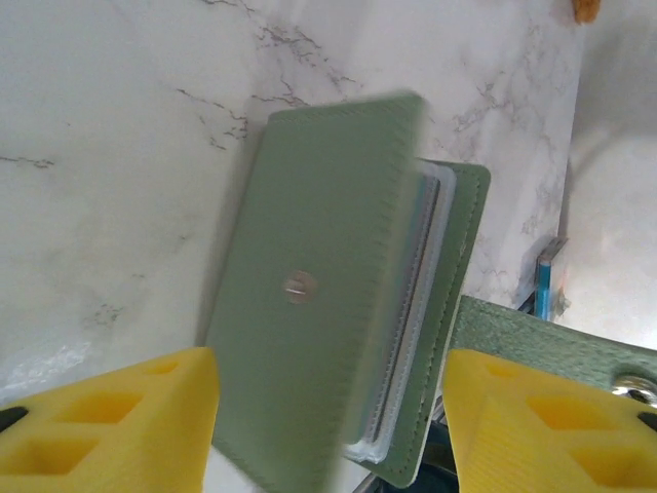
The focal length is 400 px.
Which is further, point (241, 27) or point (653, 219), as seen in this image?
point (653, 219)

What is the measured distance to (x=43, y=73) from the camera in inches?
3.74

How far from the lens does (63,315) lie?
10.7 centimetres

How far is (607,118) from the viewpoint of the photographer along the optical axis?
573 millimetres

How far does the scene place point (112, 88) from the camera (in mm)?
106

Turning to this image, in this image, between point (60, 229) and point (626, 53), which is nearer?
point (60, 229)

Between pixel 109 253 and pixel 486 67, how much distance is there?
0.28 m

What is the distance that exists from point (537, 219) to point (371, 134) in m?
0.43

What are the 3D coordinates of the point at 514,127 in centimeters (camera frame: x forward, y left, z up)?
(35.5, -16.7, 10.4)

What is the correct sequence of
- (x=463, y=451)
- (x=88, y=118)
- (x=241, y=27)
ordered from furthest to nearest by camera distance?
(x=241, y=27)
(x=88, y=118)
(x=463, y=451)

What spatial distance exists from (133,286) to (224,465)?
0.09 m

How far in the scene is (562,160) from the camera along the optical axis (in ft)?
1.70

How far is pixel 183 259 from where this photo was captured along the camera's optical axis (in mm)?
131

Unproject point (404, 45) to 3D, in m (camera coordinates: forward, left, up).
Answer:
(0.205, -0.040, 0.102)

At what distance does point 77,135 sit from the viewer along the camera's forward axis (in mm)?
102

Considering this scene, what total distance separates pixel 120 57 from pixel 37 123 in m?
0.03

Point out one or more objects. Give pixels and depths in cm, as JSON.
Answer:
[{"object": "card holder", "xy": [329, 308], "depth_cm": 11.1}]

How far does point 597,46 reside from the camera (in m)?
0.56
